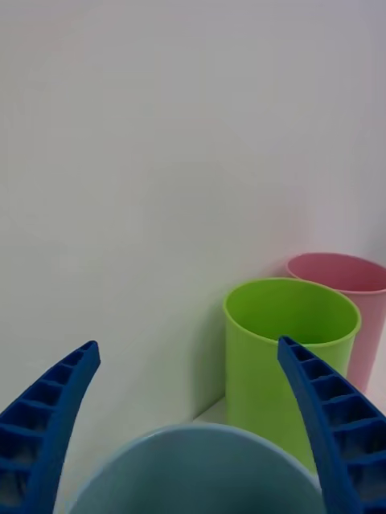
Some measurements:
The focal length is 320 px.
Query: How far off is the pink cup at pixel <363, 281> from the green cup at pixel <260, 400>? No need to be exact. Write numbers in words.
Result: Thirty centimetres.
